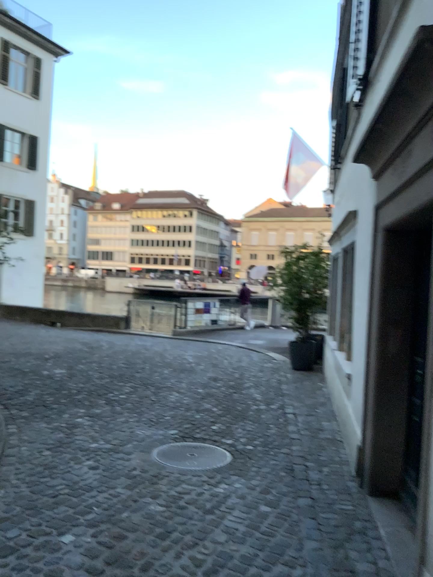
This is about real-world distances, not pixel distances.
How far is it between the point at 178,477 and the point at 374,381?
1650mm

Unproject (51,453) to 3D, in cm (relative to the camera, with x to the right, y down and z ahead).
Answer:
(-135, 141, 399)

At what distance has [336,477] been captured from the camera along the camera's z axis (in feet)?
12.8

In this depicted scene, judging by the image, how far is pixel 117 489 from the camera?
3.41 metres

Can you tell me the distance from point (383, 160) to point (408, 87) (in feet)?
2.96

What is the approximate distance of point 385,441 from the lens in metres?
3.50

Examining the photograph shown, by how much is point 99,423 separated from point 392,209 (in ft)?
11.2

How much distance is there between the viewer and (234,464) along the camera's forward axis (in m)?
4.07

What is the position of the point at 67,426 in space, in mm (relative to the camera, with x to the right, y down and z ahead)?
(-1425, 1385, 4664)

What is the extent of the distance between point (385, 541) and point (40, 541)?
202 cm

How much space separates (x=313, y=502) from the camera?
343 centimetres

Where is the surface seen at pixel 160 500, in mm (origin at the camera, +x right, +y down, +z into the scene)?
(-377, 1481, 3287)

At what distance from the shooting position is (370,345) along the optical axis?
369 cm

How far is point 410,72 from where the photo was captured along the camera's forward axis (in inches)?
88.3

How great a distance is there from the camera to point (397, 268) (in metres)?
3.55

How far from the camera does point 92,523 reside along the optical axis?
9.55ft
